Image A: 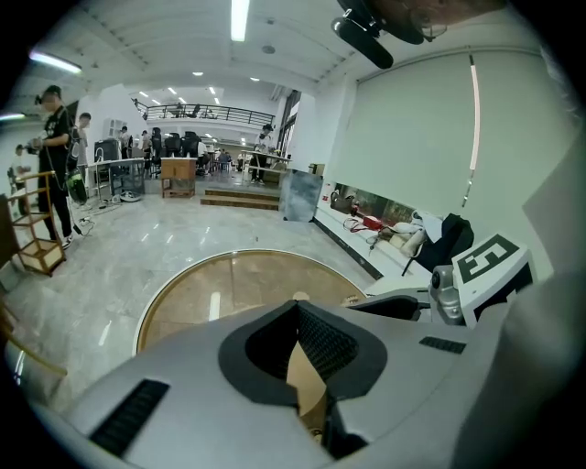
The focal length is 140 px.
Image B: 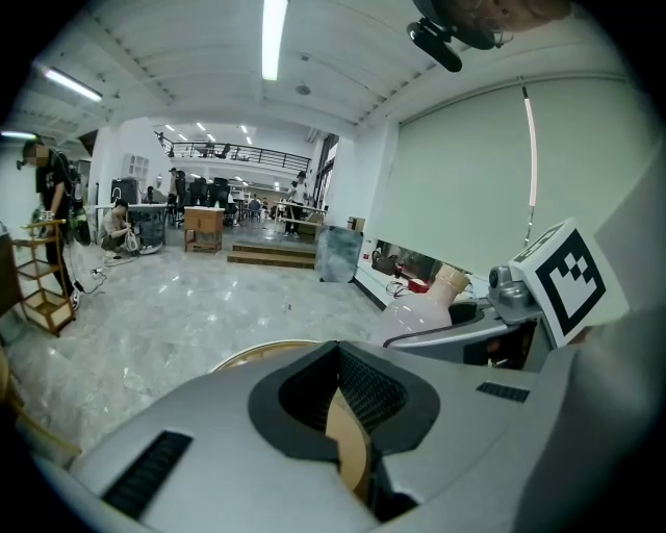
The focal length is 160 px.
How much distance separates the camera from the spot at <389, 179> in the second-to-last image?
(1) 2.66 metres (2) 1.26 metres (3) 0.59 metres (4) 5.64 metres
(2)
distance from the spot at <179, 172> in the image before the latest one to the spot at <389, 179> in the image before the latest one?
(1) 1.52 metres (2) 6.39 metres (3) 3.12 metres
(3)
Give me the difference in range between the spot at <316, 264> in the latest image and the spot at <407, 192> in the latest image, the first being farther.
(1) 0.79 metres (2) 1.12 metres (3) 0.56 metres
(1)
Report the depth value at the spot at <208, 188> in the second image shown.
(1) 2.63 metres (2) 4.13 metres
(1)
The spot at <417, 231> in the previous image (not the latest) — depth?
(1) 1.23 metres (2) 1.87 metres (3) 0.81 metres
(3)
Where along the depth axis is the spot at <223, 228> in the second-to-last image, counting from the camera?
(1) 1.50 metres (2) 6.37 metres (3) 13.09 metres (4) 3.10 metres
(1)
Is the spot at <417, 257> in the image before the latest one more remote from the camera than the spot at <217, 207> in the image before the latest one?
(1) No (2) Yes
(1)
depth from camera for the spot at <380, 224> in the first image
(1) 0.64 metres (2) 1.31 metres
(2)
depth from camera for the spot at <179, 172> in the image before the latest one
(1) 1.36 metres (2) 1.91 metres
(2)
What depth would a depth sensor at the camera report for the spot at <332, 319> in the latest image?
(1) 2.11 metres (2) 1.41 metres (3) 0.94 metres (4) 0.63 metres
(2)
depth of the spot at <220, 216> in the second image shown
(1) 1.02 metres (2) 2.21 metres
(2)
